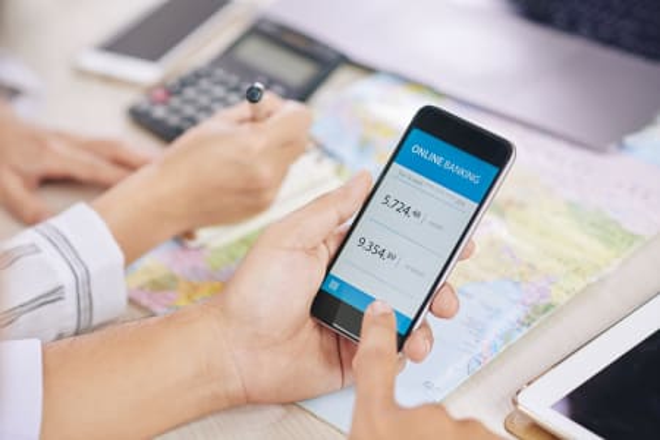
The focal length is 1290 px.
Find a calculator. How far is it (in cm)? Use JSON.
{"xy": [235, 75], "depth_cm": 93.5}
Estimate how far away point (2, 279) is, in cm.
74.7
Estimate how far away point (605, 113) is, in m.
0.86
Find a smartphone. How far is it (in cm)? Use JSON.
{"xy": [414, 223], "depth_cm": 70.5}
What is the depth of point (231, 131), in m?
0.83
